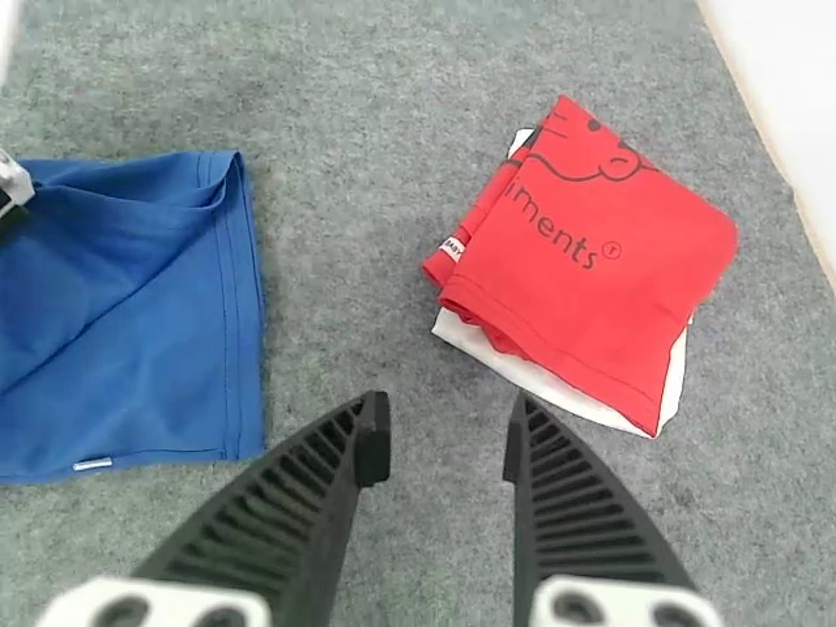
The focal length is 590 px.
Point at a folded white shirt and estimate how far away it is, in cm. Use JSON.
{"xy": [675, 376], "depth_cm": 37.6}
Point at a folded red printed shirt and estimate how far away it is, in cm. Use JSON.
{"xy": [588, 261], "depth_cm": 35.8}
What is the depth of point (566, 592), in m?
0.07
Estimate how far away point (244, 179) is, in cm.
30.5
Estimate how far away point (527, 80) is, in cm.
43.3
